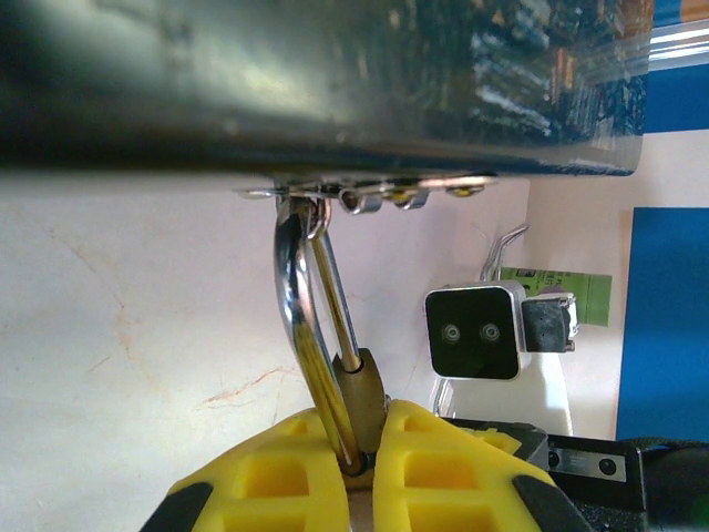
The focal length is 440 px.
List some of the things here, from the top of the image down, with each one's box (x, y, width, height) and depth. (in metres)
green cylinder: [502, 267, 110, 60], 0.402 m
black square camera: [425, 282, 100, 98], 0.194 m

